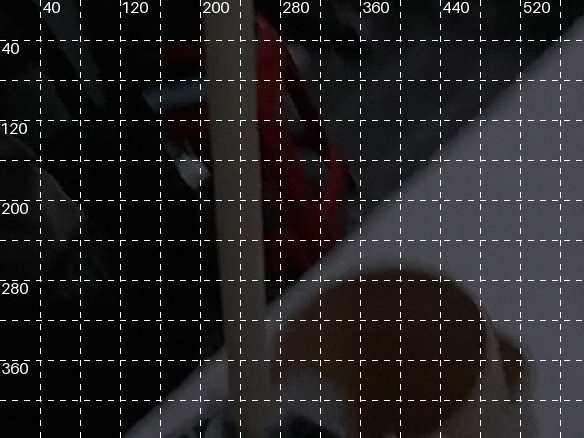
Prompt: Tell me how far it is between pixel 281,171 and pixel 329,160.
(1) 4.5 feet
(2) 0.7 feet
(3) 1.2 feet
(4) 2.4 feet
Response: 2

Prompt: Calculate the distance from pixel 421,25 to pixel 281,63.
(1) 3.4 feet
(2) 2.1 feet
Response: 2

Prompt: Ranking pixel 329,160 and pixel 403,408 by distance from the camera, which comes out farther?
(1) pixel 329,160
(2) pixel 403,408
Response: 1

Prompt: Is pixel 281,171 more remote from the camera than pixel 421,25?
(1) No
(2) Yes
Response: 1

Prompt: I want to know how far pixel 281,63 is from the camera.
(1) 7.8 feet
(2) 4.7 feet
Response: 2

